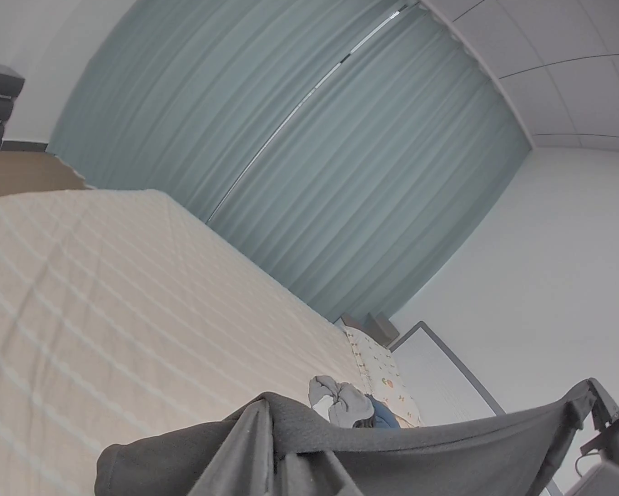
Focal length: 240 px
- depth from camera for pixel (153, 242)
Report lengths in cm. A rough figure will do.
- It's roughly 74cm from the lens.
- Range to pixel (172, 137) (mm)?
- Approximately 1419mm.
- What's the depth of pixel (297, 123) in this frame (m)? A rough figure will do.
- About 1.53m.
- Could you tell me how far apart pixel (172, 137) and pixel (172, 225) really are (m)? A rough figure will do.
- Close to 0.86m.
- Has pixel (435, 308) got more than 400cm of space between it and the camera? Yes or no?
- no
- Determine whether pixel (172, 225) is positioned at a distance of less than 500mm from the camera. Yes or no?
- no
